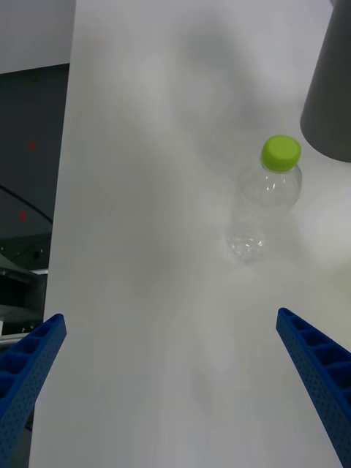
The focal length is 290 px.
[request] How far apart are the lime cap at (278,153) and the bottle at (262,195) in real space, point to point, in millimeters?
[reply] Measured point to point, the lime cap at (278,153) and the bottle at (262,195) are 42 mm apart.
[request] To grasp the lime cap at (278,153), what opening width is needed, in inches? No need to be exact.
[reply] The physical width of the lime cap at (278,153) comes out to 1 in.
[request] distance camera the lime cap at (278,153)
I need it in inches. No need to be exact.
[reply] The lime cap at (278,153) appears at a camera distance of 9 in.
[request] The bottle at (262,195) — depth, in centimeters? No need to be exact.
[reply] Seen from the camera, the bottle at (262,195) lies at a depth of 27 cm.
